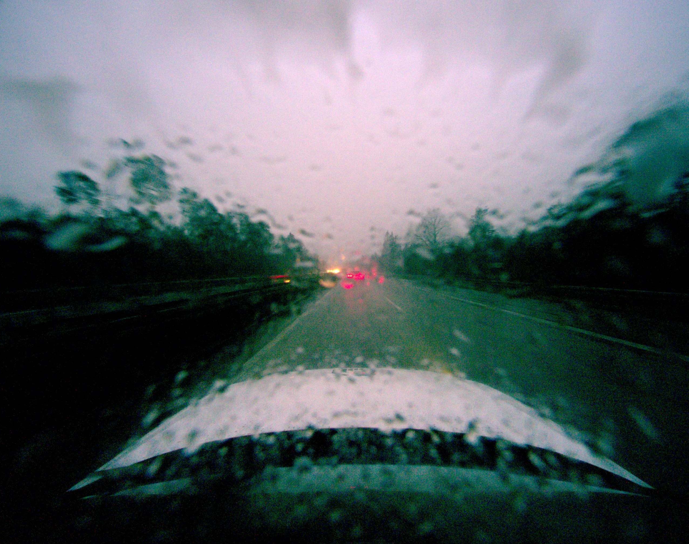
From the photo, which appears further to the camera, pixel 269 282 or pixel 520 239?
pixel 520 239

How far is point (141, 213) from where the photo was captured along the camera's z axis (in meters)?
37.5

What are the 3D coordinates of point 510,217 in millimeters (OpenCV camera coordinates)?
(11354, -3704, 17562)

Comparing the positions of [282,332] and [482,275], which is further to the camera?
[482,275]

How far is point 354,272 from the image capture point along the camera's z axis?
25.5 metres

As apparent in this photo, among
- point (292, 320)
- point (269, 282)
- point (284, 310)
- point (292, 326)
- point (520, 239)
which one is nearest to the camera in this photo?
point (292, 326)

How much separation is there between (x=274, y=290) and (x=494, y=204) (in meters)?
15.8

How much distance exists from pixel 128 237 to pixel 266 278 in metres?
37.2

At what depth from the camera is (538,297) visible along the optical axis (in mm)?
13424

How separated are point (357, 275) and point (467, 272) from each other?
1010 centimetres

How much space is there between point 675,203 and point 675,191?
109cm

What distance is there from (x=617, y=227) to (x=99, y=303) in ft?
120

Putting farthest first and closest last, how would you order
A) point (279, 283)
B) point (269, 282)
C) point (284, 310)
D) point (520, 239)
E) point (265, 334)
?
point (520, 239)
point (279, 283)
point (269, 282)
point (284, 310)
point (265, 334)

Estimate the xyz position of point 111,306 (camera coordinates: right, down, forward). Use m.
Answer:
(-3.91, 0.57, 4.46)

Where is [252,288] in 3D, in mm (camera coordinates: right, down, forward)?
(-3740, 682, 10673)

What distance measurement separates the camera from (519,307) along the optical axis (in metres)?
17.4

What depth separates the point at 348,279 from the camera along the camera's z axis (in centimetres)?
2534

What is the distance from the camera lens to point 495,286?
18.2 m

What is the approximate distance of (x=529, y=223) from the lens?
17.1m

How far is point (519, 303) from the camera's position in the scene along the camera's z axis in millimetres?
17468

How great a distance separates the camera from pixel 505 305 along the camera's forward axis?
17923 millimetres

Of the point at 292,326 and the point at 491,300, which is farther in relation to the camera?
the point at 491,300

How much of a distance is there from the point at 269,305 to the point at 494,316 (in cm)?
1594
